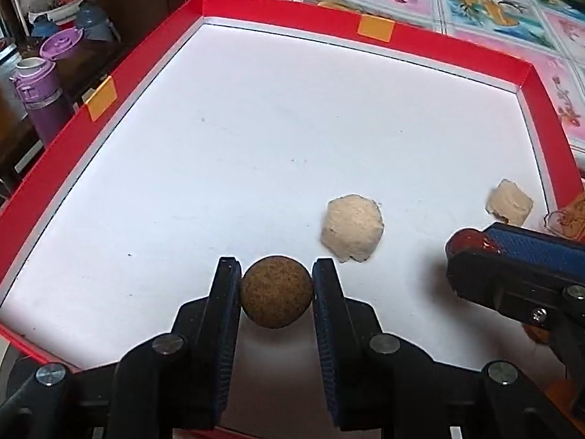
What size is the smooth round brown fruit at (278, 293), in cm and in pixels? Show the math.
Real span ≈ 2.1 cm
Endpoints: (250, 266), (300, 315)
Span in the image = sqrt((300 - 250)^2 + (315 - 266)^2) = 70 px
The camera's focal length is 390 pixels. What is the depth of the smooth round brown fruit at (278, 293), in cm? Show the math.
Distance from the camera = focal length * real span / span in the image = 390 * 2.1 / 70 = 11.7 cm
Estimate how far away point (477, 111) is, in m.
0.239
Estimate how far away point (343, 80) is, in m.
0.250
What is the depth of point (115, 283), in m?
0.149
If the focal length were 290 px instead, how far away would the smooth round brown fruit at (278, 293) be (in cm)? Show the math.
Distance from the camera = focal length * real span / span in the image = 290 * 2.1 / 70 = 8.7 cm
